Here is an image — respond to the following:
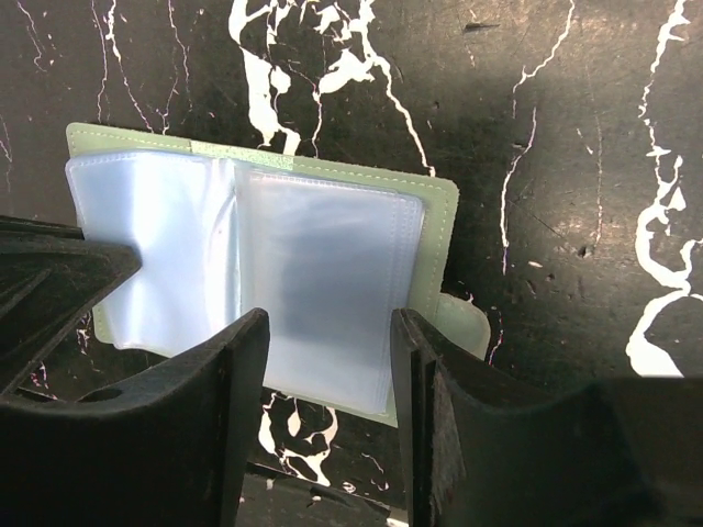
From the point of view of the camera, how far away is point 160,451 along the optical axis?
62mm

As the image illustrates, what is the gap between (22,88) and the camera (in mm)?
181

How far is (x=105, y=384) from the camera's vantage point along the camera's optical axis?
237mm

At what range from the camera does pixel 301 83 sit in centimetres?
14.6

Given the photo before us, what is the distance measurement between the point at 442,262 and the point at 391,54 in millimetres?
70

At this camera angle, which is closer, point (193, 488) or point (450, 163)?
point (193, 488)

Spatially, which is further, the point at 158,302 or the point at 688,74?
the point at 158,302

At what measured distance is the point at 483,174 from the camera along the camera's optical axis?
140 mm

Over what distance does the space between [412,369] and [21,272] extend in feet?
0.44

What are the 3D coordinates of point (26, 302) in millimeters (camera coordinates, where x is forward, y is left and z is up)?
(148, 113, -12)

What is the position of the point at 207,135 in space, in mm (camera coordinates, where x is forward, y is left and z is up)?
(164, 55, 50)

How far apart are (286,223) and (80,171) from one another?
8.1 cm

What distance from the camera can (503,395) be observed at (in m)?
0.07

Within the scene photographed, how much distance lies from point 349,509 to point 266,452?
0.05 meters

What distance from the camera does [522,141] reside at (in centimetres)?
13.3

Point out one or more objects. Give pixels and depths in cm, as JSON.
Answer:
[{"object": "card holder", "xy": [330, 253], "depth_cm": 15.7}]

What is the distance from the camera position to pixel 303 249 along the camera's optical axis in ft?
0.53

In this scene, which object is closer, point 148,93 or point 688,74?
point 688,74
